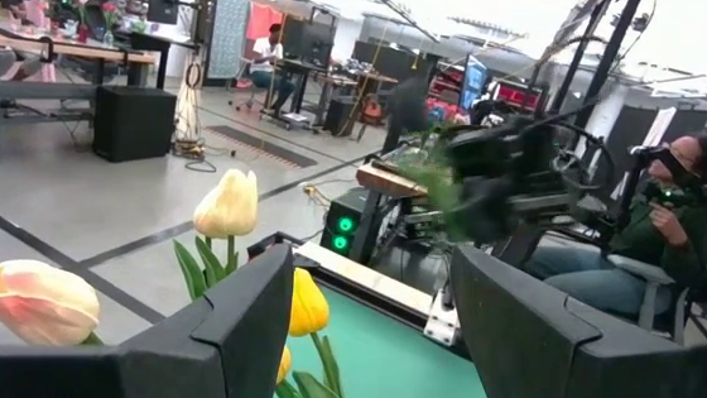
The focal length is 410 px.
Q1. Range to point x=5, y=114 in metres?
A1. approximately 2.84 meters

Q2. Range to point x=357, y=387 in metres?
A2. approximately 0.59 meters

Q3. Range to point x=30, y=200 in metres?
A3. approximately 2.43 meters

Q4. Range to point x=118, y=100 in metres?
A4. approximately 3.13 meters

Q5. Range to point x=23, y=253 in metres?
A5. approximately 1.97 meters

